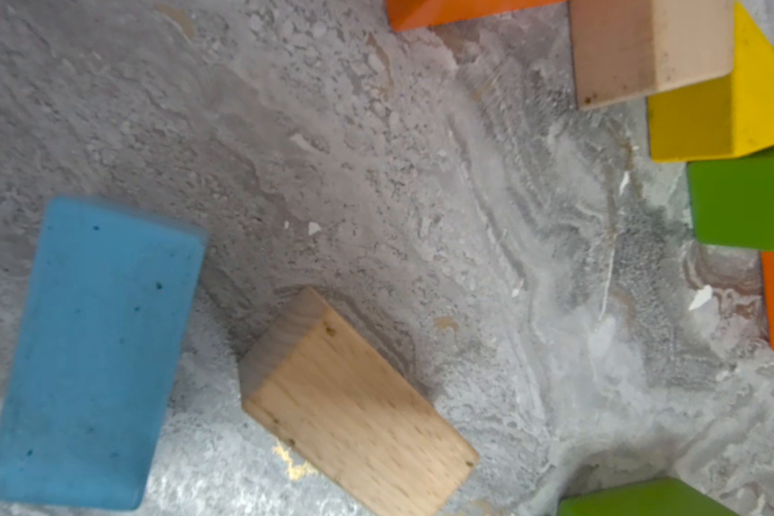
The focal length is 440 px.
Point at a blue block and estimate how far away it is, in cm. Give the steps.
Position in the image: (117, 258)
Opposite edges: (63, 504), (129, 210)
Apparent size = √((129 - 63)² + (504 - 210)²) = 301 px
Physical size ≈ 5.7 cm
Depth = focal length × physical size / apparent size = 440 × 5.7 / 301 = 8.3 cm
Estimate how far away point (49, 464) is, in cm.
8.6
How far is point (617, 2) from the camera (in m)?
0.118
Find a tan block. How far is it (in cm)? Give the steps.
Position in the image: (324, 392)
Opposite edges: (313, 465), (396, 371)
Apparent size = √((396 - 313)² + (465 - 371)²) = 125 px
Physical size ≈ 2.8 cm
Depth = focal length × physical size / apparent size = 440 × 2.8 / 125 = 9.9 cm
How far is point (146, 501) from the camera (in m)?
0.121
